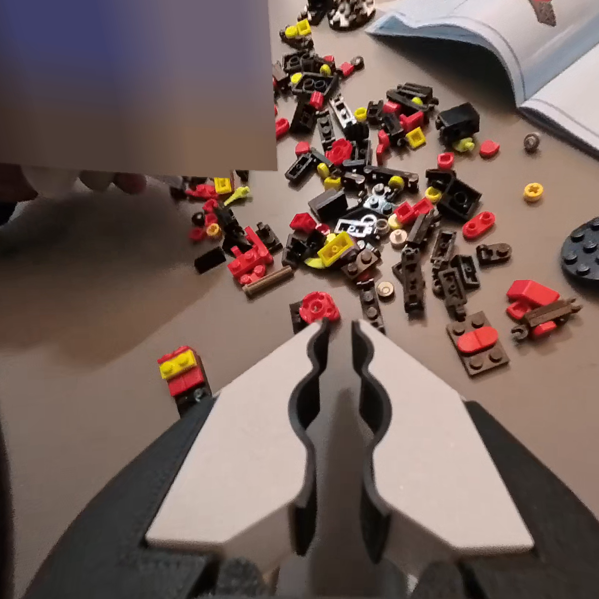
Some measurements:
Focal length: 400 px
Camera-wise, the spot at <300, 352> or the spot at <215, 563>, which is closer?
The spot at <215, 563>
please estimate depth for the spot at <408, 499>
Approx. 6.4 centimeters
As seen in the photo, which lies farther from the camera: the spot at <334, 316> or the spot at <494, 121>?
The spot at <494, 121>
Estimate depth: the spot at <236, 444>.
Approx. 8.0 centimeters
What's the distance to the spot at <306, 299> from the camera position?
Approx. 18.2 centimeters
